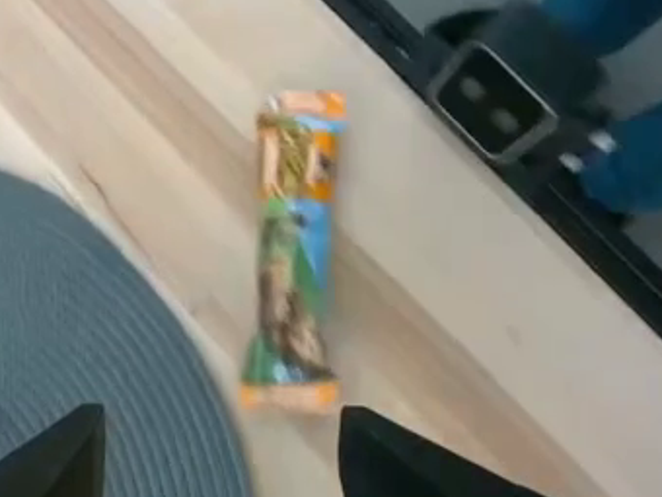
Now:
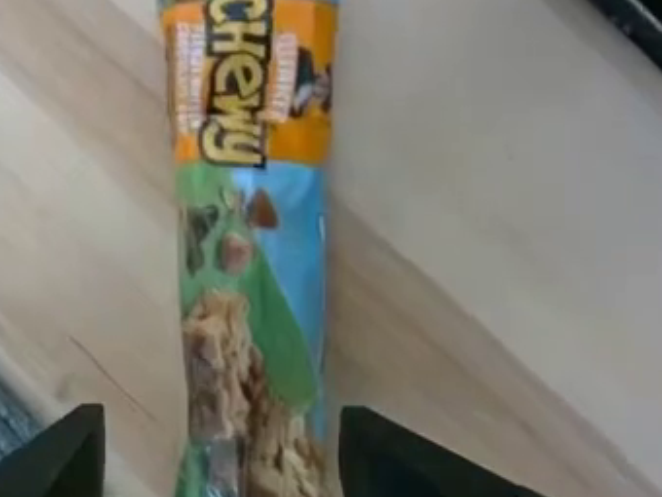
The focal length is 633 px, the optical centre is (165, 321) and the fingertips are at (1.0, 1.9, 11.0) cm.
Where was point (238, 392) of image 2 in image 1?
[284, 300]
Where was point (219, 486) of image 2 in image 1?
[271, 346]
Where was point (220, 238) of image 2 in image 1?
[280, 229]
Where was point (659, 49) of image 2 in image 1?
[495, 166]
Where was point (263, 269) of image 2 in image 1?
[299, 245]
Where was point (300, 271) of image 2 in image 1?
[316, 248]
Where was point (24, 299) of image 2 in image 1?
[175, 258]
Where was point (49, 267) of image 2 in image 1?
[190, 243]
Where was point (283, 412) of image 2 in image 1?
[305, 314]
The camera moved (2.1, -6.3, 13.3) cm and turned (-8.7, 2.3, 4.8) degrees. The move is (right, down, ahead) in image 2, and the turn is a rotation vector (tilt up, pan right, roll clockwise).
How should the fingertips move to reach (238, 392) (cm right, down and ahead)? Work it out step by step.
In image 1: (284, 300)
Lens distortion: small
With the camera's turn undone = (284, 300) rotated by (8.7, -2.3, -4.8) degrees = (253, 194)
Shift in y = 194 − 392 = -198 px
Pixels from centre = 194 − 321 = -127 px
Depth = (focal length × move down − pixels from centre × move ahead) ÷ shift = (633 × (-6.3) − (-127) × 13.3) ÷ (-198) = (-3987.9 − (-1689.1)) ÷ (-198) = -2298.8 ÷ (-198) = 11.6 cm
Right of the camera = (x − centre x) × depth ÷ focal length = (238 − 165) × 11.6 ÷ 633 = 1.3 cm
Down from the camera = (y − centre y) × depth ÷ focal length = (392 − 321) × 11.6 ÷ 633 = 1.3 cm
From the fingertips = (right, down, depth) − fingertips = (1.3, 1.3, 11.6) − (1.0, 1.9, 11.0) = (0.3, -0.6, 0.6) cm
Is that point where the fingertips would close? maybe
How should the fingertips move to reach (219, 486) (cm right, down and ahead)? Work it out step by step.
In image 1: (271, 346)
Lens distortion: small
With the camera's turn undone = (271, 346) rotated by (8.7, -2.3, -4.8) degrees = (243, 242)
Shift in y = 242 − 486 = -244 px
Pixels from centre = 242 − 321 = -79 px
Depth = (focal length × move down − pixels from centre × move ahead) ÷ shift = (633 × (-6.3) − (-79) × 13.3) ÷ (-244) = (-3987.9 − (-1050.7)) ÷ (-244) = -2937.2 ÷ (-244) = 12.0 cm
Right of the camera = (x − centre x) × depth ÷ focal length = (219 − 165) × 12.0 ÷ 633 = 1.0 cm
Down from the camera = (y − centre y) × depth ÷ focal length = (486 − 321) × 12.0 ÷ 633 = 3.1 cm
From the fingertips = (right, down, depth) − fingertips = (1.0, 3.1, 12.0) − (1.0, 1.9, 11.0) = (0.0, 1.2, 1.0) cm
Is that point where the fingertips would close? maybe
